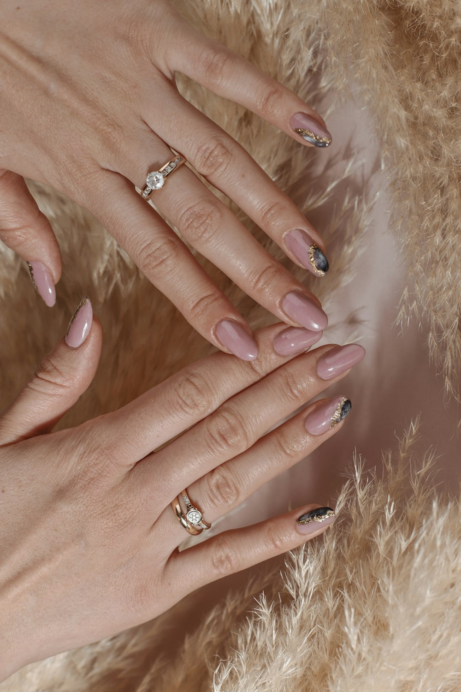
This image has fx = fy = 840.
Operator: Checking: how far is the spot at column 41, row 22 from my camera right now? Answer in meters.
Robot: about 0.276 m
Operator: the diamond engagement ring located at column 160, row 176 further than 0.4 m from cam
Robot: no
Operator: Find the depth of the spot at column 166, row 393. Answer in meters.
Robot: about 0.267 m
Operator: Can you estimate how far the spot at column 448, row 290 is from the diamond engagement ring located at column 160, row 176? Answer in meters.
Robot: about 0.100 m
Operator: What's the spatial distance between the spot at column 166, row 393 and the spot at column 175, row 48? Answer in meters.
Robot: about 0.111 m
